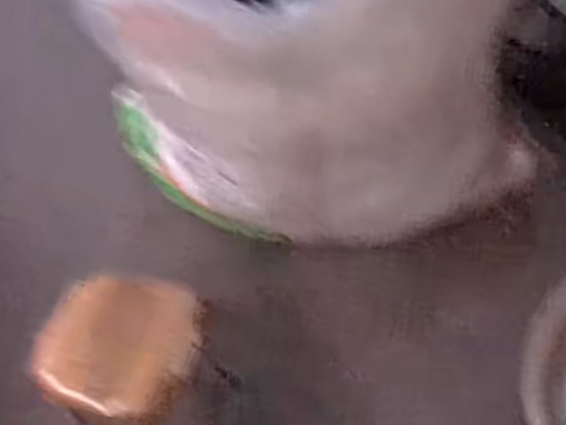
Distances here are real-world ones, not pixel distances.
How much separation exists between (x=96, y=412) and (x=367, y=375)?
0.48 meters

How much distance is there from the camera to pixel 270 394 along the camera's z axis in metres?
1.49

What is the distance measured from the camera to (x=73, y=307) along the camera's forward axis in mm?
1340

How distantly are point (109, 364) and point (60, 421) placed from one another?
1.030 feet

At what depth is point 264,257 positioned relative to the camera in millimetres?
1527

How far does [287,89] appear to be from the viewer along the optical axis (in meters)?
1.24

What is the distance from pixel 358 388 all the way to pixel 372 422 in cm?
6.4

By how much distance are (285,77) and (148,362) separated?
47.4cm

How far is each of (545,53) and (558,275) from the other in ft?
1.35

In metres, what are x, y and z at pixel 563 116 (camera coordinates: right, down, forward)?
(0.533, -0.182, 1.538)

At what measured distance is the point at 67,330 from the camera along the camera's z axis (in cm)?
132.5

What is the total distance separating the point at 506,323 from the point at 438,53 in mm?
499

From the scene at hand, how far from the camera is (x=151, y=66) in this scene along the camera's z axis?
1.30m

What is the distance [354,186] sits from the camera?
1.50 meters

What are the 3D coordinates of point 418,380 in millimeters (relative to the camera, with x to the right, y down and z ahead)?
(236, 290, 1437)

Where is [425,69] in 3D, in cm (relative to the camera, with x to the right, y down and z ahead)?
(26.0, -26.1, 148.7)

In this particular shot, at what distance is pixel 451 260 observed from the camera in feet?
4.73

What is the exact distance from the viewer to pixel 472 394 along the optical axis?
4.631 feet
